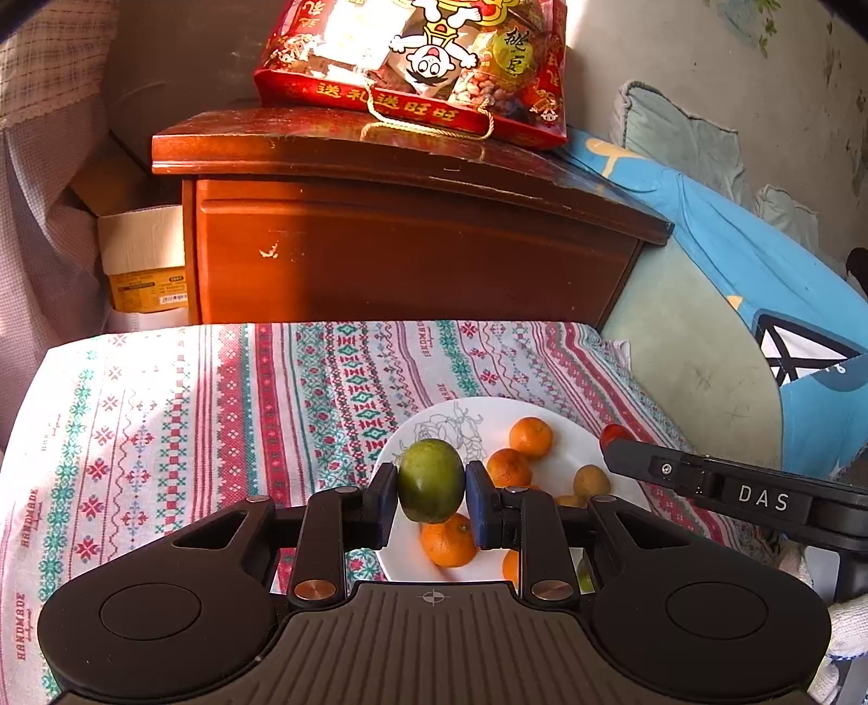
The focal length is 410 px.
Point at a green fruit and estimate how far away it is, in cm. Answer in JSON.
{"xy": [429, 468], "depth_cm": 14.0}
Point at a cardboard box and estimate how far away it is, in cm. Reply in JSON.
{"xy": [140, 243], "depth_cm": 34.1}
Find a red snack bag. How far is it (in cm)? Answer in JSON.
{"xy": [450, 64], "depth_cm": 37.2}
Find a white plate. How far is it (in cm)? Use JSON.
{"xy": [477, 424], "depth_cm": 29.4}
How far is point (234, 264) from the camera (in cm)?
28.7
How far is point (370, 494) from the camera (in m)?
0.113
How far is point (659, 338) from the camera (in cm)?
40.0
